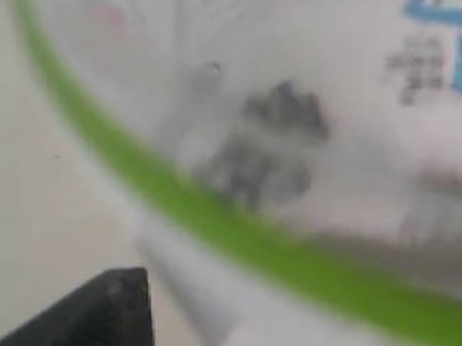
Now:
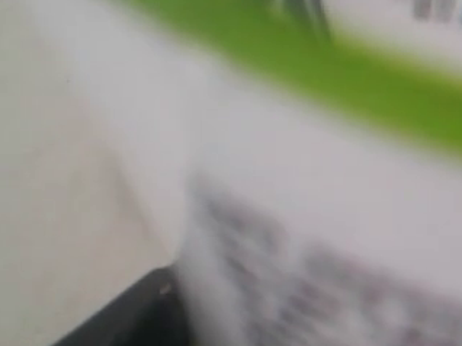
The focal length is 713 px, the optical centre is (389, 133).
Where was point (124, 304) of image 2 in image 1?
on the gripper
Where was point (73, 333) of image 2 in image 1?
on the gripper
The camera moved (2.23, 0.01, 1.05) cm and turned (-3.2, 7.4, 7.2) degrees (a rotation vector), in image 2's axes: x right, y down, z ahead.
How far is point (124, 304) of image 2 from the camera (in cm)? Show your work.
Match in image 1: it moves with the camera, so can't triangulate
Estimated depth ≈ 10.0 cm
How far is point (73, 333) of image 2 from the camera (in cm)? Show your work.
Match in image 1: it moves with the camera, so can't triangulate
Estimated depth ≈ 9.2 cm
